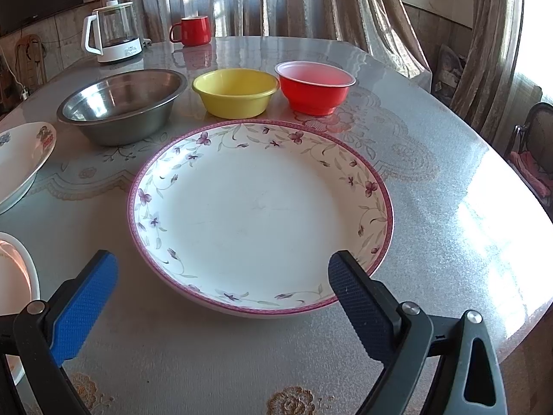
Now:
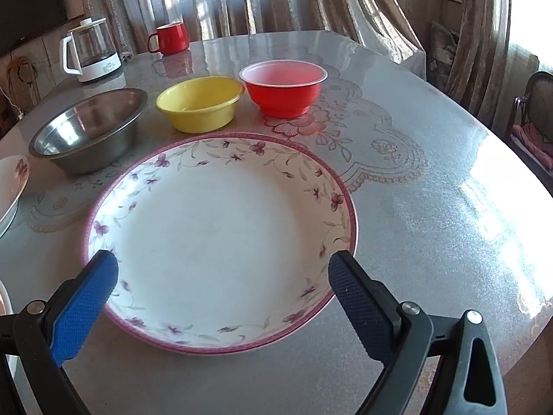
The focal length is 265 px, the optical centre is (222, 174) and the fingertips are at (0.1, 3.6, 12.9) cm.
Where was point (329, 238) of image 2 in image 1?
[365, 219]
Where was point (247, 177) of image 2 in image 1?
[287, 162]
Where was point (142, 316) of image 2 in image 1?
[197, 284]
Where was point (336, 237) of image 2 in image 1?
[372, 218]
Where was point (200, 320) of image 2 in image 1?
[255, 288]
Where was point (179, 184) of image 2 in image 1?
[221, 163]
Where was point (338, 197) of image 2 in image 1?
[373, 185]
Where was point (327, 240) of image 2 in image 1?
[363, 221]
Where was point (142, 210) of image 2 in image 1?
[184, 183]
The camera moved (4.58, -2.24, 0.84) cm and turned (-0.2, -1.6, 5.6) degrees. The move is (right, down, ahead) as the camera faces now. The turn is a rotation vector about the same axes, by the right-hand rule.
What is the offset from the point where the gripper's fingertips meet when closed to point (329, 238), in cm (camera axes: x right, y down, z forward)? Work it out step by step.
Match in image 1: (365, 219)
Lens distortion: too large to triangulate
Estimated depth ≈ 18.0 cm
Right of the camera ≈ 7.9 cm
Down from the camera ≈ 4.8 cm
Offset = (right, down, depth) − fingertips = (7.9, 4.8, 18.0) − (0.1, 3.6, 12.9) = (7.8, 1.2, 5.1) cm
Between the fingers? no
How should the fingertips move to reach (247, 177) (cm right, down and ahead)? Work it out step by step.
Match in image 1: (287, 162)
Lens distortion: small
Without the rotation = (287, 162) rotated by (0.2, 1.6, -5.6) degrees = (293, 154)
Shift in x = 293 − 247 = 46 px
Pixels from centre = 293 − 222 = 71 px
Depth = (focal length × move right − pixels from centre × move ahead) ÷ shift = (265 × 4.58 − 71 × 0.84) ÷ 46 = (1213.7 − 59.64) ÷ 46 = 1154.06 ÷ 46 = 25.1 cm
Right of the camera = (x − centre x) × depth ÷ focal length = (247 − 222) × 25.1 ÷ 265 = 2.4 cm
Down from the camera = (y − centre y) × depth ÷ focal length = (177 − 174) × 25.1 ÷ 265 = 0.3 cm
Offset = (right, down, depth) − fingertips = (2.4, 0.3, 25.1) − (0.1, 3.6, 12.9) = (2.3, -3.3, 12.2) cm
Between the fingers? no
